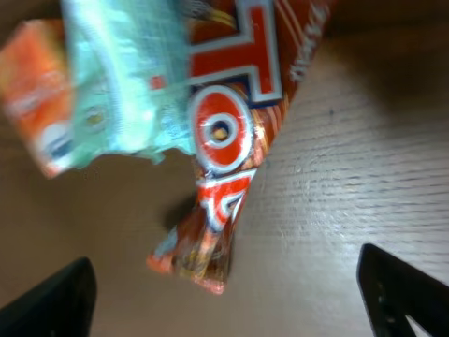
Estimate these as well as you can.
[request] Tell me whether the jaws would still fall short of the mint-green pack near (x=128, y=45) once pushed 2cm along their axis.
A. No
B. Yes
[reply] B
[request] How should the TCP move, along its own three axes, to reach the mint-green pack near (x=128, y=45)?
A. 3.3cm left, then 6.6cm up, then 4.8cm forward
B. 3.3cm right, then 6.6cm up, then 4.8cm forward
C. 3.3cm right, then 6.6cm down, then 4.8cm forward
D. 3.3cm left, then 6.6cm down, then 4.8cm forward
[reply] A
